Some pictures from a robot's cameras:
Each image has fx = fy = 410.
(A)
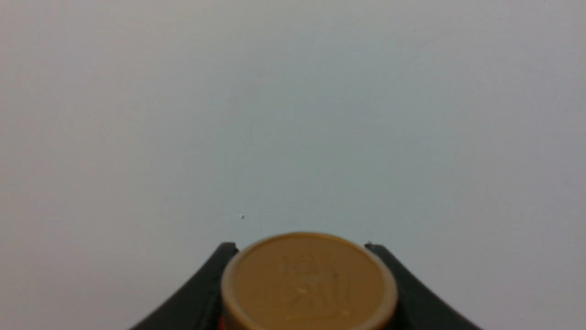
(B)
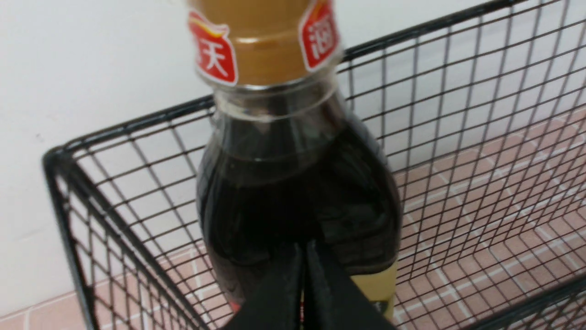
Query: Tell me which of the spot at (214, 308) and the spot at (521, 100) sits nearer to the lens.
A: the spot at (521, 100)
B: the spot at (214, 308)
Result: B: the spot at (214, 308)
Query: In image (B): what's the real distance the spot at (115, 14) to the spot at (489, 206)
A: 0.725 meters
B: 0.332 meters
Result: B: 0.332 meters
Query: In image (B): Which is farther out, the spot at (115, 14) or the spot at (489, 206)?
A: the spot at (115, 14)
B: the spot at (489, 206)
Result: B: the spot at (489, 206)
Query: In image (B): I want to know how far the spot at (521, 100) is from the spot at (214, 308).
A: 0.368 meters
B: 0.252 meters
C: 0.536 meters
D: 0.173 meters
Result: A: 0.368 meters
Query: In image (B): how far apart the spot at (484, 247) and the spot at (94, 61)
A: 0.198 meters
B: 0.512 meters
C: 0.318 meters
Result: C: 0.318 meters
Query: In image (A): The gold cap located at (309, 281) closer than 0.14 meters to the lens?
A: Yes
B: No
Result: A: Yes
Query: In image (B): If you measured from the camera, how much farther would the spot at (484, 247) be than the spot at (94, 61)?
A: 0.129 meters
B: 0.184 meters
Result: A: 0.129 meters
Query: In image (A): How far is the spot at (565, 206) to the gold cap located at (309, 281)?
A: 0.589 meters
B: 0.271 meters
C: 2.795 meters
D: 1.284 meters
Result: B: 0.271 meters
